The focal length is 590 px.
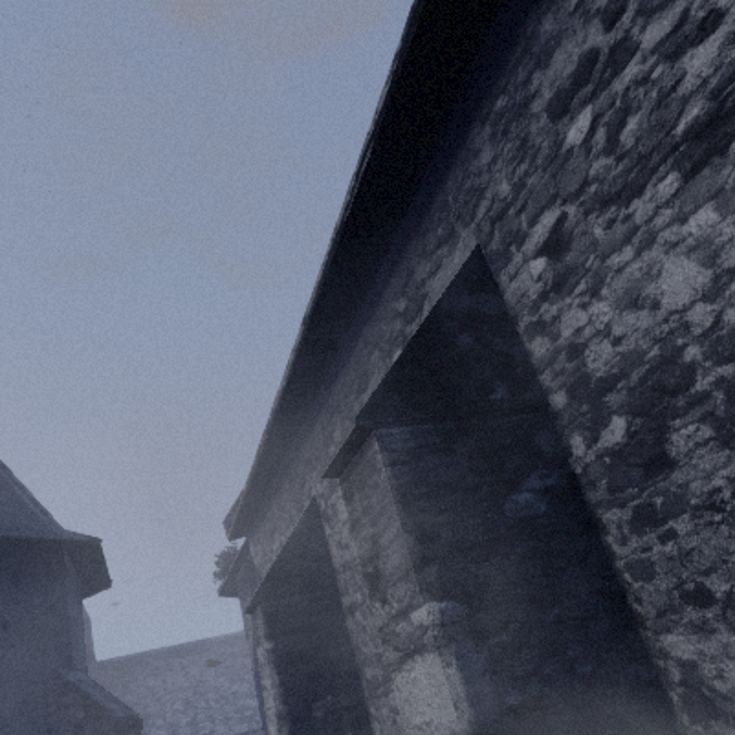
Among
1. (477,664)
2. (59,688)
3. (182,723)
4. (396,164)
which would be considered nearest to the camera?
(477,664)

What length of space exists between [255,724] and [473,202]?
114ft

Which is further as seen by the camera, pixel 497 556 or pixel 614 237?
pixel 614 237

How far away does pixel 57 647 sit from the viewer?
935cm

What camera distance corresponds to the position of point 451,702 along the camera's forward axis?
2.34m

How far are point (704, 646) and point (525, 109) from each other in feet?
9.39

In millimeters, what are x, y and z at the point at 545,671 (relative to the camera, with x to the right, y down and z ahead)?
(803, 1386, 2548)

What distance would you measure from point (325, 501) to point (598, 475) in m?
4.36

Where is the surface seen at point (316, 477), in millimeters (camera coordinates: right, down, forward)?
(-654, 1407, 7180)

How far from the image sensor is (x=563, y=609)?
9.01ft

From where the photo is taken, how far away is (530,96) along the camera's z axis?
3.49 meters

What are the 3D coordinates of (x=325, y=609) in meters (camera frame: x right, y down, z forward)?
(-0.50, 2.85, 6.52)

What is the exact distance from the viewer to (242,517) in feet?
33.7

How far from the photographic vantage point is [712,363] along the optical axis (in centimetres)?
251

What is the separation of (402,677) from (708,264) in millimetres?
2282

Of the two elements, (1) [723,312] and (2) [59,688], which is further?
(2) [59,688]

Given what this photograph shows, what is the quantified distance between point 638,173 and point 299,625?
5510 millimetres

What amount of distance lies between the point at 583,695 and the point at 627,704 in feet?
0.76

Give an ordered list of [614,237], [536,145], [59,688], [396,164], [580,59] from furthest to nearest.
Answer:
[59,688] > [396,164] > [536,145] > [580,59] > [614,237]

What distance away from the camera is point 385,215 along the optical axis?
4851mm

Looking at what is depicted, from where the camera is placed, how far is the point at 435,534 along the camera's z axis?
2.74m

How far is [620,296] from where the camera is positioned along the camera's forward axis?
294 centimetres

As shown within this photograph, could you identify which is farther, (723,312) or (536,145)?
(536,145)
